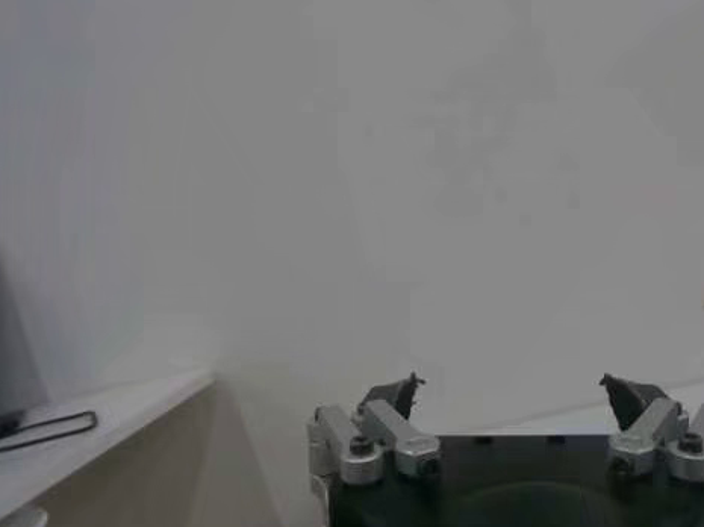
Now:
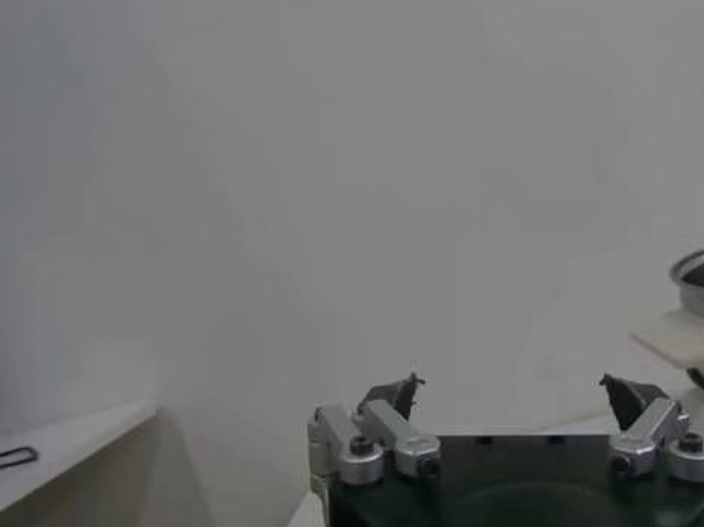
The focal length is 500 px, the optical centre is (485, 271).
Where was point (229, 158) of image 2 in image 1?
[283, 131]
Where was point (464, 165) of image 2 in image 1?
[516, 138]
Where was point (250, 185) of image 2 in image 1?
[304, 158]
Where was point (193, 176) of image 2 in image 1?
[248, 149]
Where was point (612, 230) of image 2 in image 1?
[666, 206]
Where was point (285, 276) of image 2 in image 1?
[337, 249]
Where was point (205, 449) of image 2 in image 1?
[258, 417]
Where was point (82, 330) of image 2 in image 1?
[144, 300]
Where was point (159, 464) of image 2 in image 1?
[216, 430]
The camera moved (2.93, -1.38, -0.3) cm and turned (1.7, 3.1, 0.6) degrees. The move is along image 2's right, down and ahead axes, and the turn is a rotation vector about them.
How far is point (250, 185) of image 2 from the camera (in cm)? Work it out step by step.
Same point in image 1: (304, 158)
Lens distortion: small
Corrected for the turn = (304, 158) rotated by (-1.7, -3.1, -0.6) degrees = (273, 173)
Disparity in x = 273 - 250 = 23 px
Pixels from centre = 273 - 485 = -212 px
Depth = (focal length * move right - pixels from centre * move ahead) / disparity = (500 * 2.93 - (-212) * (-0.3)) / 23 = (1465 - 63.6) / 23 = 1401.4 / 23 = 60.9 cm
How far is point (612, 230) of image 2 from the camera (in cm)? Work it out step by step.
Same point in image 1: (666, 206)
Lens distortion: small
Corrected for the turn = (666, 206) rotated by (-1.7, -3.1, -0.6) degrees = (635, 220)
Disparity in x = 635 - 612 = 23 px
Pixels from centre = 635 - 485 = 150 px
Depth = (focal length * move right - pixels from centre * move ahead) / disparity = (500 * 2.93 - 150 * (-0.3)) / 23 = (1465 - (-45)) / 23 = 1510 / 23 = 65.7 cm
